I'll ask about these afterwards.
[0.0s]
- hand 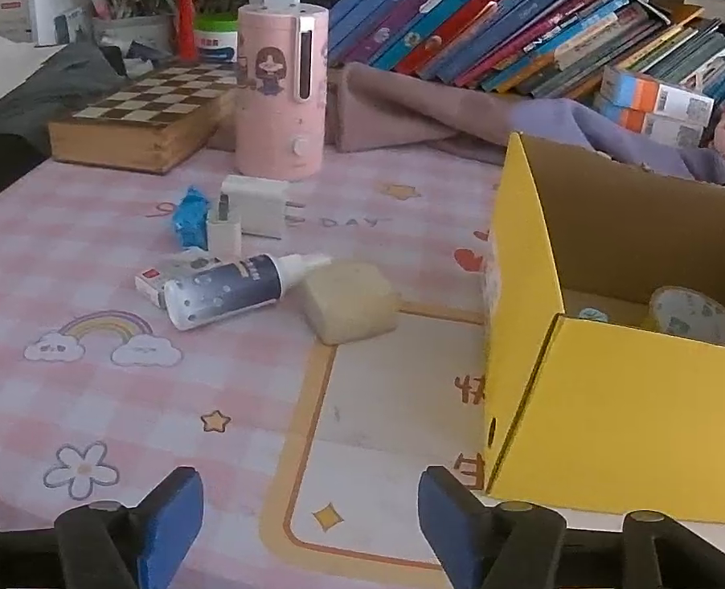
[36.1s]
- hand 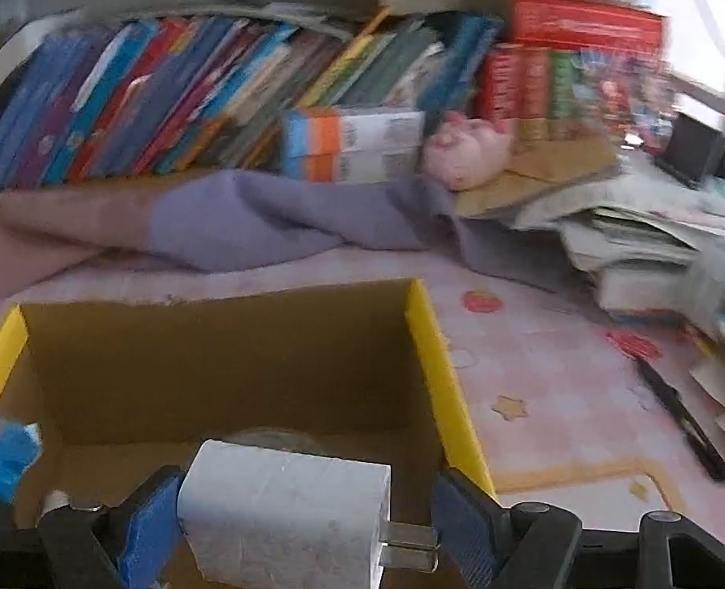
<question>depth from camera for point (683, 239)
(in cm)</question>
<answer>48.2</answer>
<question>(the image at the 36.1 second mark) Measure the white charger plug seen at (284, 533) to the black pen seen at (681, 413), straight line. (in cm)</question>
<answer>38.7</answer>
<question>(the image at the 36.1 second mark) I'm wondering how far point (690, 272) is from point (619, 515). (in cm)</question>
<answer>23.1</answer>
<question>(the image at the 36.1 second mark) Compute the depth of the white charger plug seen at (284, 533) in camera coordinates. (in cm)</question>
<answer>12.0</answer>
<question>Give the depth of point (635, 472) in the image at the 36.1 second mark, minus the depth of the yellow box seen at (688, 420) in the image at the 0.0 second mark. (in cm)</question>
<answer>12.5</answer>
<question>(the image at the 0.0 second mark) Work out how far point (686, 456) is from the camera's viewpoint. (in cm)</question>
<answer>25.6</answer>
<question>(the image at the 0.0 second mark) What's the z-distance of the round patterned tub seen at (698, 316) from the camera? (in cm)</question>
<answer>37.9</answer>
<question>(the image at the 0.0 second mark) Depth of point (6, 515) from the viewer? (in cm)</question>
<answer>25.1</answer>
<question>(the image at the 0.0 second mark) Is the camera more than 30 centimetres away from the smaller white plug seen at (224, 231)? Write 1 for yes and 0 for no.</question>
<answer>1</answer>
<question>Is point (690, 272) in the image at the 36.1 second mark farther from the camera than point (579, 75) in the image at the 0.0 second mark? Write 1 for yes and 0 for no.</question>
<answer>0</answer>
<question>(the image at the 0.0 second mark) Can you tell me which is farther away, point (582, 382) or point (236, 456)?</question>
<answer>point (236, 456)</answer>
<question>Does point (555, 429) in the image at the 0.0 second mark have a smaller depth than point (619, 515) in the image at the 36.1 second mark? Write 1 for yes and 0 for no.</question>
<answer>1</answer>
